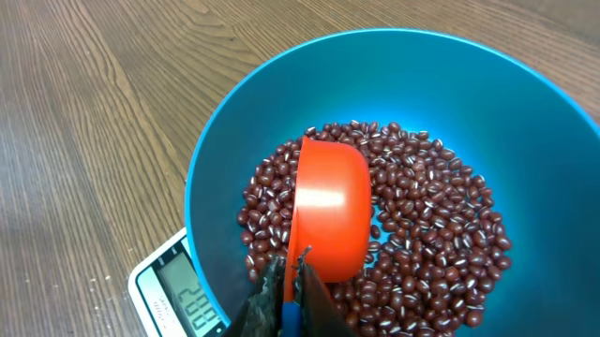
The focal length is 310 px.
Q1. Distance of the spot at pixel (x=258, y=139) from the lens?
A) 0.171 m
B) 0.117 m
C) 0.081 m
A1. A) 0.171 m

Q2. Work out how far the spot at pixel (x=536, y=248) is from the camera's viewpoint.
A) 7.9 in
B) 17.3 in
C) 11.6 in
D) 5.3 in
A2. D) 5.3 in

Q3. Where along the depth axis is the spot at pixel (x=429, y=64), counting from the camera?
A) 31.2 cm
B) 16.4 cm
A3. B) 16.4 cm

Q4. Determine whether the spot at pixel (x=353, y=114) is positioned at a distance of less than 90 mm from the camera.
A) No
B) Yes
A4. A) No

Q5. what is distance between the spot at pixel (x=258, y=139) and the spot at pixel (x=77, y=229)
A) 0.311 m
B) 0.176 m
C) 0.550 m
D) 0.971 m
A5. B) 0.176 m

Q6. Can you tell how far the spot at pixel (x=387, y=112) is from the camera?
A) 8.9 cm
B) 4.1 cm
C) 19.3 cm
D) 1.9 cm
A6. C) 19.3 cm

